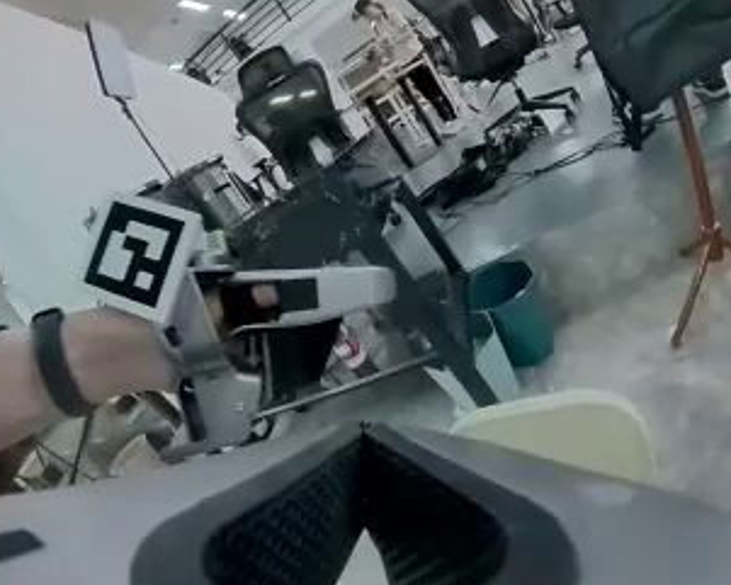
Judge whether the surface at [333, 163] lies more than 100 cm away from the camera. no
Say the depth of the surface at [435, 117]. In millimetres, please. 3338 mm
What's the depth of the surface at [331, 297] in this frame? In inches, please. 9.0 in
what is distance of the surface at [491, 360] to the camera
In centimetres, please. 93.9 cm
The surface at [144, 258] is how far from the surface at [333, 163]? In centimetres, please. 43.1 cm
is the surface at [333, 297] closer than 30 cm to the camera yes
